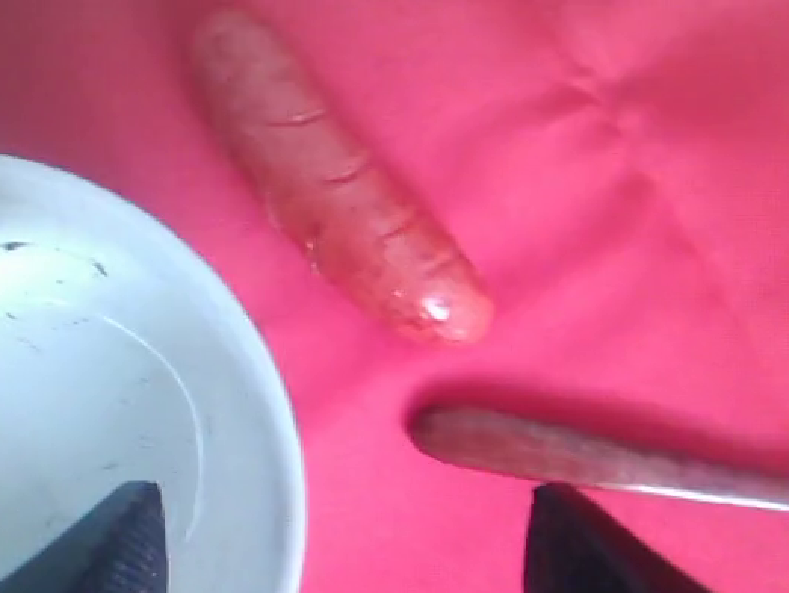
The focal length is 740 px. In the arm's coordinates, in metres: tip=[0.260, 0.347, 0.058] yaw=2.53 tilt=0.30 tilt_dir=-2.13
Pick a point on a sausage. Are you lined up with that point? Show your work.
Sausage: pixel (348, 191)
Going straight down, the gripper lands at: (347, 441)
Offset right in the image ≈ -0.002 m
Offset up in the image ≈ 0.062 m
Image right, in the arm's axes = (cos(yaw), sin(yaw)) = (cos(2.53), sin(2.53)) = (-0.819, 0.574)
Image up, in the arm's axes = (-sin(yaw), cos(yaw)) = (-0.574, -0.819)
Move = offset right × image right + offset up × image up = -0.002 × (-0.819, 0.574) + 0.062 × (-0.574, -0.819) = (-0.034, -0.052) m
Target = tip + move = (0.260, 0.347) + (-0.034, -0.052) = (0.226, 0.295) m
Distance to move = √((-0.034)² + (-0.052)²) = 0.062 m
Lined up (within 0.02 m)? 0.062 ≥ 0.02, so no
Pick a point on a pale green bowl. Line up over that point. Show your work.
Pale green bowl: pixel (30, 406)
Going straight down, the gripper lands at: (347, 441)
Offset right in the image ≈ -0.080 m
Offset up in the image ≈ 0.008 m
Image right, in the arm's axes = (cos(yaw), sin(yaw)) = (cos(2.53), sin(2.53)) = (-0.819, 0.574)
Image up, in the arm's axes = (-sin(yaw), cos(yaw)) = (-0.574, -0.819)
Move = offset right × image right + offset up × image up = -0.080 × (-0.819, 0.574) + 0.008 × (-0.574, -0.819) = (0.061, -0.052) m
Target = tip + move = (0.260, 0.347) + (0.061, -0.052) = (0.321, 0.295) m
Distance to move = √(0.061² + (-0.052)²) = 0.080 m
Already lined up (within 0.02 m)? 0.080 ≥ 0.02, so no
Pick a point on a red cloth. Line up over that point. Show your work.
Red cloth: pixel (649, 176)
Going straight down, the gripper lands at: (347, 441)
Offset right in the image ≈ 0.076 m
Offset up in the image ≈ 0.071 m
Image right, in the arm's axes = (cos(yaw), sin(yaw)) = (cos(2.53), sin(2.53)) = (-0.819, 0.574)
Image up, in the arm's axes = (-sin(yaw), cos(yaw)) = (-0.574, -0.819)
Move = offset right × image right + offset up × image up = 0.076 × (-0.819, 0.574) + 0.071 × (-0.574, -0.819) = (-0.103, -0.015) m
Target = tip + move = (0.260, 0.347) + (-0.103, -0.015) = (0.157, 0.332) m
Distance to move = √((-0.103)² + (-0.015)²) = 0.104 m
Already lined up (within 0.02 m)? 0.104 ≥ 0.02, so no
